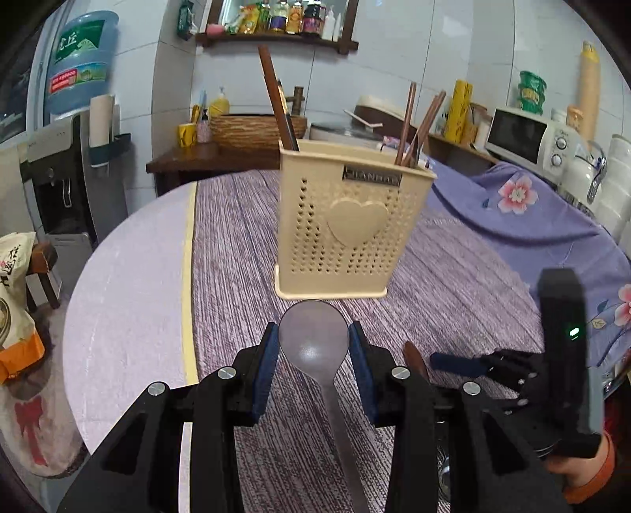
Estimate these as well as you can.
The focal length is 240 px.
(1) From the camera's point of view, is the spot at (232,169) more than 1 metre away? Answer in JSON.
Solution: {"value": false}
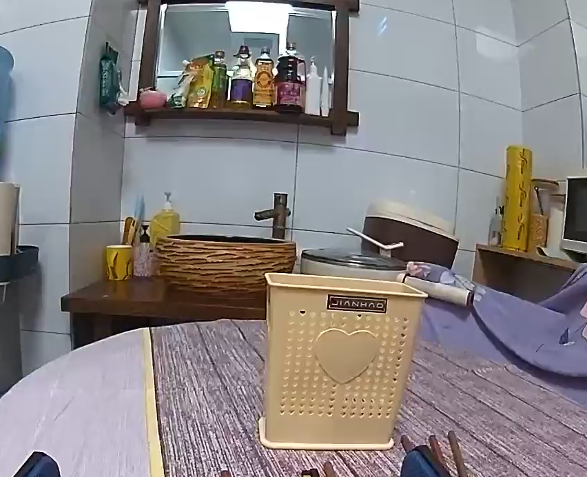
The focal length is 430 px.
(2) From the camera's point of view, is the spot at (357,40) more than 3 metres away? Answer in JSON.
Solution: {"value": false}
